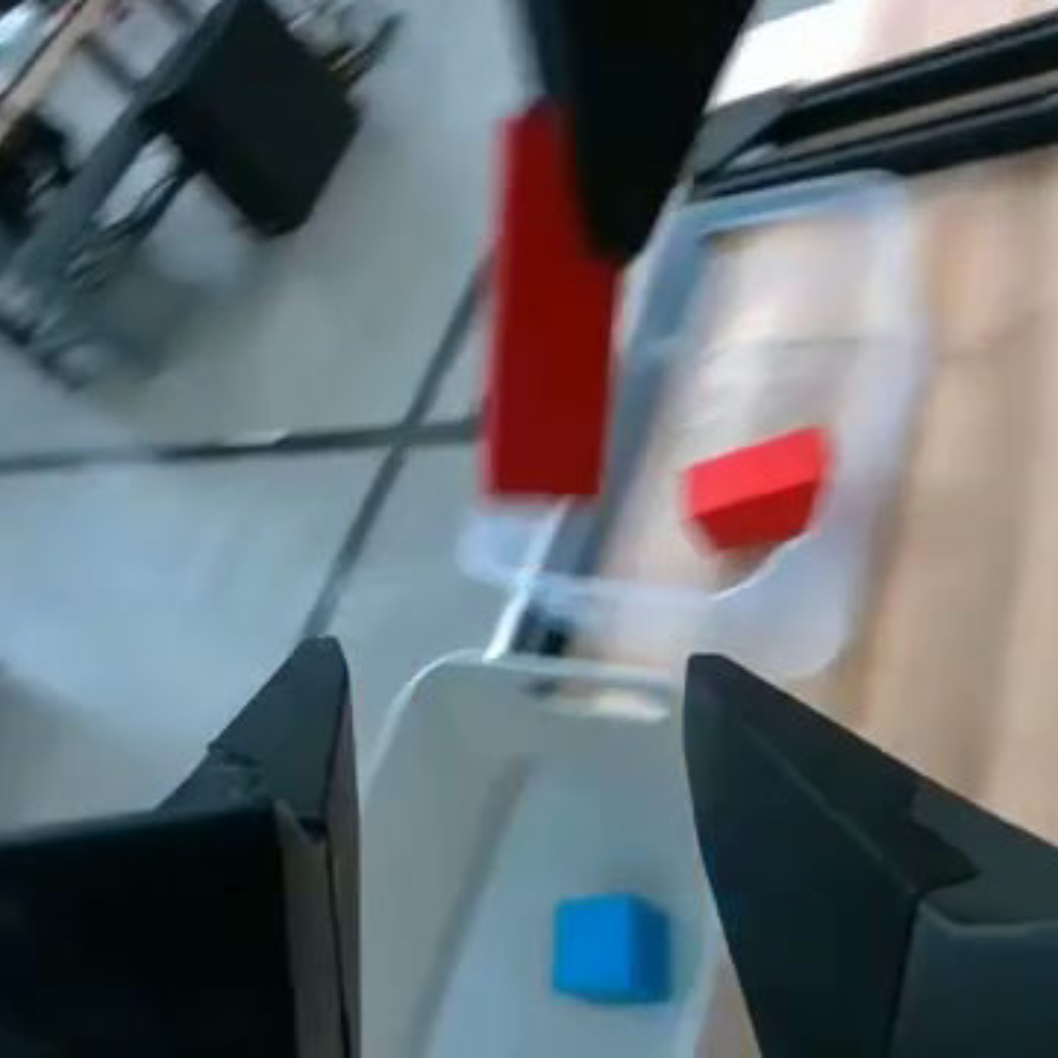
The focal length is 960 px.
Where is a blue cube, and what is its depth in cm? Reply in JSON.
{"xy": [609, 947], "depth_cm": 31.4}
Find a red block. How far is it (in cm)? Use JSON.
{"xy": [756, 489], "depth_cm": 38.4}
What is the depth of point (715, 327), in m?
0.497
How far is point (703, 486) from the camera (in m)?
0.401
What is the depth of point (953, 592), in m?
0.348
